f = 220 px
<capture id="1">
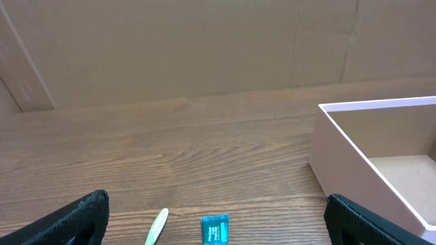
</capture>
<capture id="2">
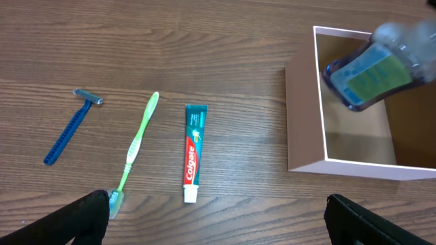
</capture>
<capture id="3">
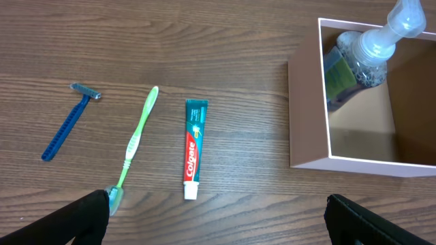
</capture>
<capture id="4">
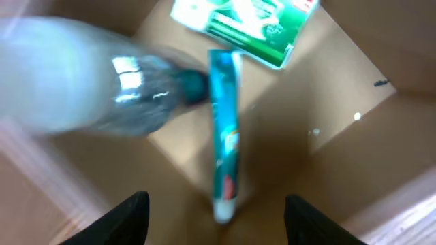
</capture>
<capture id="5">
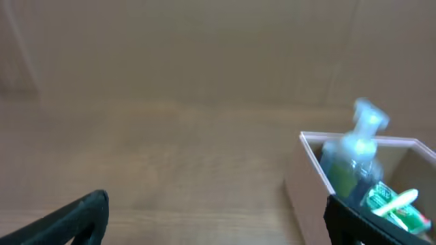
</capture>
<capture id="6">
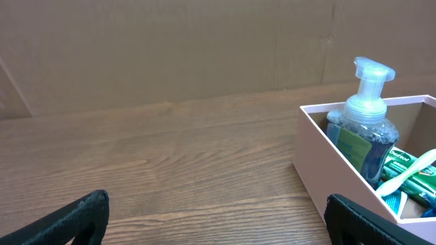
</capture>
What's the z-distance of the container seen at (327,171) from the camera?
24.0 cm
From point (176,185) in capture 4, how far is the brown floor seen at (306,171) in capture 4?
11.2 cm
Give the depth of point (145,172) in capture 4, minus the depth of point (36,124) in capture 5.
-31.9 cm
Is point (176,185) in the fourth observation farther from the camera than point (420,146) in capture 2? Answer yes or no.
no
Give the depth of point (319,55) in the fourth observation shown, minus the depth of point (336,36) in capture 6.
-40.4 cm
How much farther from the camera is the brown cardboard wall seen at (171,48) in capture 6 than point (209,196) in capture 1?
23.2 cm
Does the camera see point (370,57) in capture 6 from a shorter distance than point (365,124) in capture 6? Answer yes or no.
no
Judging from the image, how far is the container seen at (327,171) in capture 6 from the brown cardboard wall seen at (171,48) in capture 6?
44.8 cm
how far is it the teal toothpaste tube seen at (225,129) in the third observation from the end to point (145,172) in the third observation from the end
7.3 cm
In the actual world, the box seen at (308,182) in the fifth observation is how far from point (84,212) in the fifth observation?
27.6 cm
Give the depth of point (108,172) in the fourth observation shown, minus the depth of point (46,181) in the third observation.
-14.3 cm
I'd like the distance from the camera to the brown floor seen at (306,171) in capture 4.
17.9 cm
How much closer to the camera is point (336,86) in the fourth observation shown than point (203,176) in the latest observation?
17.4 cm
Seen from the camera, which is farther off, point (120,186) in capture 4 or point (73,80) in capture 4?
point (120,186) in capture 4
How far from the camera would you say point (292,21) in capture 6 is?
54.3 cm
